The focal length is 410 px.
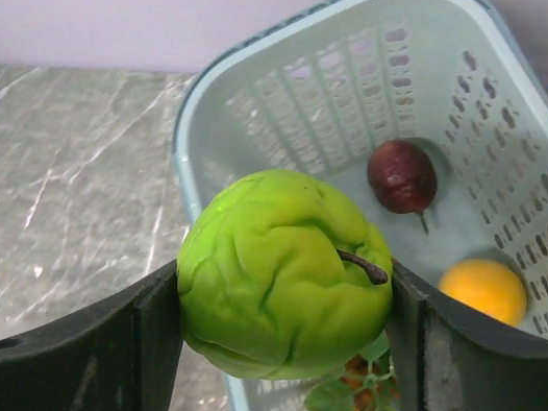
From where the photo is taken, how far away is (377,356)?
9.91 inches

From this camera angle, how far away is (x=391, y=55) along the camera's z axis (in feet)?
0.903

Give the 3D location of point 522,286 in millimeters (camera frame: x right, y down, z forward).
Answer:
(174, 56, 271)

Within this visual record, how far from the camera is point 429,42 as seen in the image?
0.255 meters

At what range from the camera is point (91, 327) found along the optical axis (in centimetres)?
8.7

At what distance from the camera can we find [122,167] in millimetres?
498

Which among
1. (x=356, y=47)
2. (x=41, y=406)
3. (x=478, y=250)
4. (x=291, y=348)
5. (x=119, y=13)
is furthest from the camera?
(x=119, y=13)

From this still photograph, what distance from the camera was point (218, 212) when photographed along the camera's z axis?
123 millimetres

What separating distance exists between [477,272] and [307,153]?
0.546 ft

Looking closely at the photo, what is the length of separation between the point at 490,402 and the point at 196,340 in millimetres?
82

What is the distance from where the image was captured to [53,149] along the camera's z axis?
0.547 m

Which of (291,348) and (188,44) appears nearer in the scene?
(291,348)

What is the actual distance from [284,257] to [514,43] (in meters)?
0.188

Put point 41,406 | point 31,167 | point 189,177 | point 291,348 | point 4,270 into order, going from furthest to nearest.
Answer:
point 31,167
point 4,270
point 189,177
point 291,348
point 41,406

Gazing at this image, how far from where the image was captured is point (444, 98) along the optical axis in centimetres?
29.2

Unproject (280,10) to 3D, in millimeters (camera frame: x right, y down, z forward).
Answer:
(6, -166, 355)

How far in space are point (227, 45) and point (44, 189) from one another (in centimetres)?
29.7

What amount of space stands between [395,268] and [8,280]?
0.520m

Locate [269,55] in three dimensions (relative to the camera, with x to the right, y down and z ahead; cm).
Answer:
(-0.3, -9.2, 25.7)

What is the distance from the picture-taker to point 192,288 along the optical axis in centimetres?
11.7

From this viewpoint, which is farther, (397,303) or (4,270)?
(4,270)

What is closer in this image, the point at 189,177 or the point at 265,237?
the point at 265,237

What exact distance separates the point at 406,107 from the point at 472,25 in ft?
0.361
